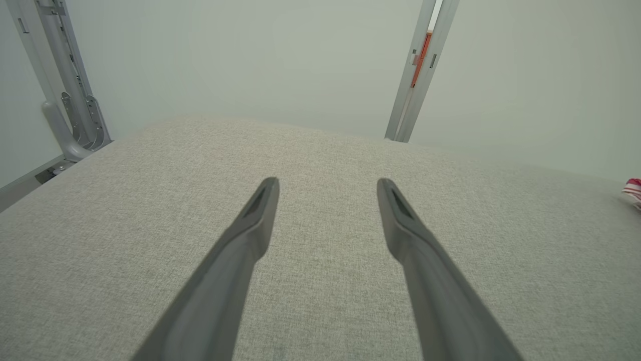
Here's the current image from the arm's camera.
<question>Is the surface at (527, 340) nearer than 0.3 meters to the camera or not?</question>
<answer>Yes</answer>
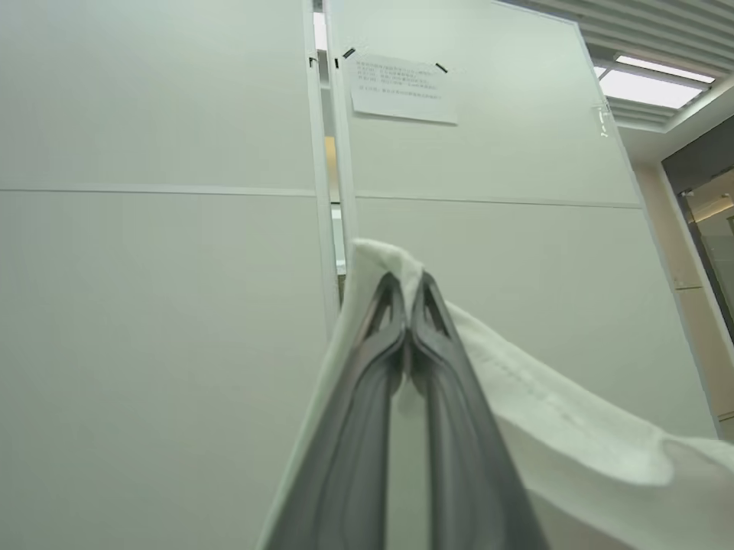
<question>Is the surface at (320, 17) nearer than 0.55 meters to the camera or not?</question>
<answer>No</answer>
